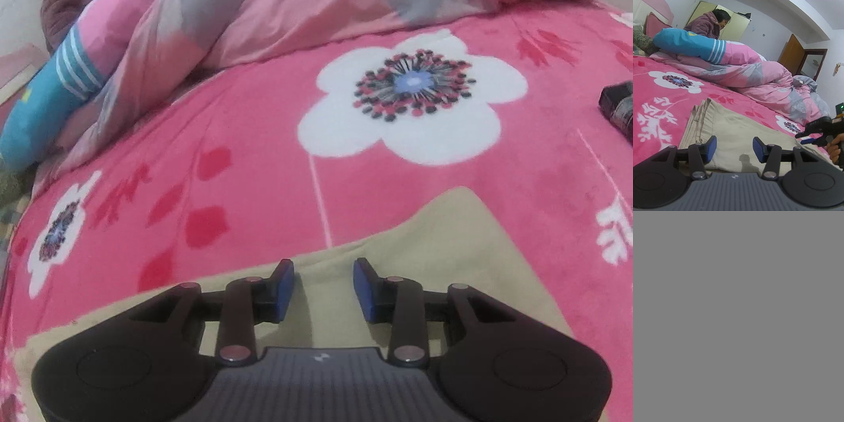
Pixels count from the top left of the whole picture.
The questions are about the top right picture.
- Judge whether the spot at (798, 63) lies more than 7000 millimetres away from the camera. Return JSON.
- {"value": false}
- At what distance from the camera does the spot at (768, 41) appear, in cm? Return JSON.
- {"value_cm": 249.4}
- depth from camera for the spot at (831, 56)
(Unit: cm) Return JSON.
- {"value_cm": 175.2}
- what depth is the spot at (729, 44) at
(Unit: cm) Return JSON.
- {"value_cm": 69.2}
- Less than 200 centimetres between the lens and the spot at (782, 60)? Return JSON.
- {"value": false}
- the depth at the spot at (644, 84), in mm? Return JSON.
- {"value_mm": 264}
